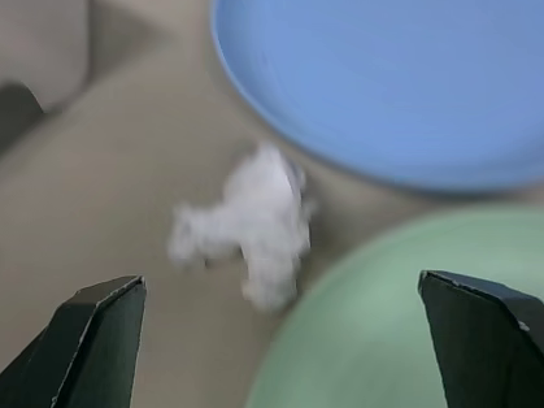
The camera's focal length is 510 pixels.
**Looking at this photo, is pixel 138,0 or pixel 455,215 farther from where the picture was taken?**
pixel 138,0

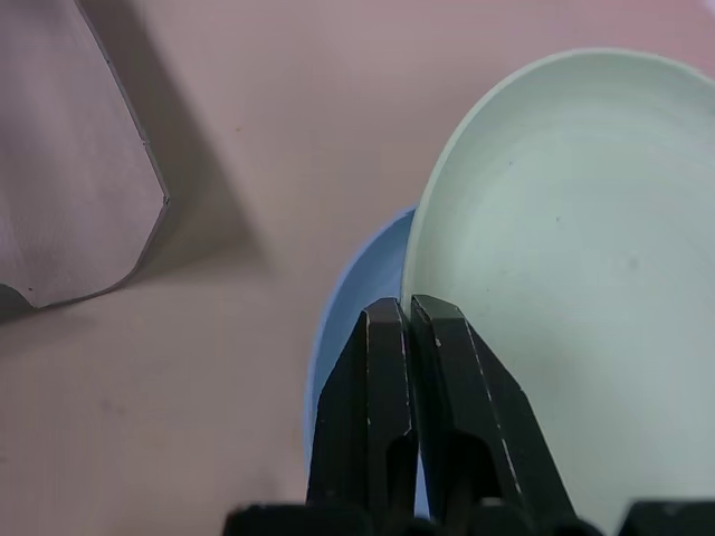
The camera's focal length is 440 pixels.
**Looking at this photo, is pixel 116,283 or pixel 636,414 farther from where the picture was taken?**
pixel 116,283

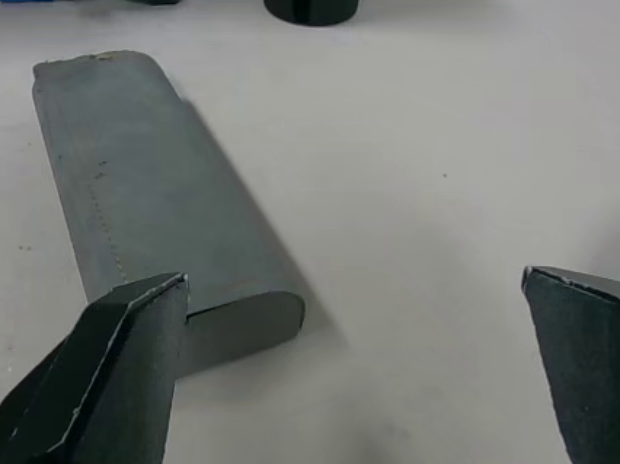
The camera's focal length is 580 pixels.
**Looking at this photo, is pixel 416,175 or pixel 117,396 farther from where the picture was taken?**
pixel 416,175

